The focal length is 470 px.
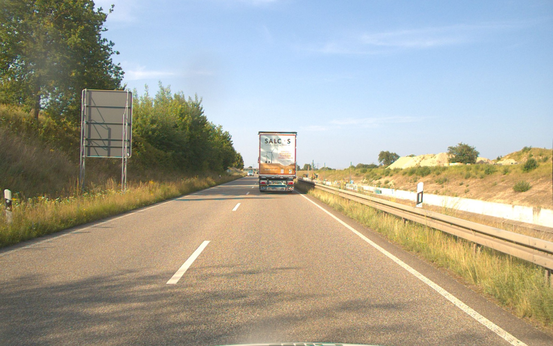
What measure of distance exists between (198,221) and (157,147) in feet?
116

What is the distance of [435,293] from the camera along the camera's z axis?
19.8 feet

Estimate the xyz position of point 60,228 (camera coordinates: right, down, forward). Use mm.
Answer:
(-5623, 1426, 11880)

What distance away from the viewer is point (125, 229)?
12.4 meters

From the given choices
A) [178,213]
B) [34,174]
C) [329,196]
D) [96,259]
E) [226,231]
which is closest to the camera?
[96,259]

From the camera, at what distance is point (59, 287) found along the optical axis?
20.0 ft

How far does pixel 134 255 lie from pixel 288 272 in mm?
3154

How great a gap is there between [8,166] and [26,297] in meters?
14.3

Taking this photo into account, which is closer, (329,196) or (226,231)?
(226,231)

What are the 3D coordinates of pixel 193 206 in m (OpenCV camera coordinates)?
(-3.77, 1.50, 20.05)

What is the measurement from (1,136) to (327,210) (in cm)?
1329

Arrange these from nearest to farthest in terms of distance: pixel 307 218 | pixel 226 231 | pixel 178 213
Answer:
pixel 226 231, pixel 307 218, pixel 178 213

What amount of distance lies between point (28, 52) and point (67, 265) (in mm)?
20256

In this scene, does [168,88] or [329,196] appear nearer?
[329,196]

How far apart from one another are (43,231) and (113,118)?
41.3ft

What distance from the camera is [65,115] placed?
1052 inches

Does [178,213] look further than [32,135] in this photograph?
No

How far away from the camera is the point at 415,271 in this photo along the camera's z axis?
24.2ft

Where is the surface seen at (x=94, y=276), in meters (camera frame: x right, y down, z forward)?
(-2.70, 1.48, 6.75)

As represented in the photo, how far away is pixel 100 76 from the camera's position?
30952 millimetres

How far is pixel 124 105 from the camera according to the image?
2293 centimetres

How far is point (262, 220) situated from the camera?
14.8 m

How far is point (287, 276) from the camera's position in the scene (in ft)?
22.3
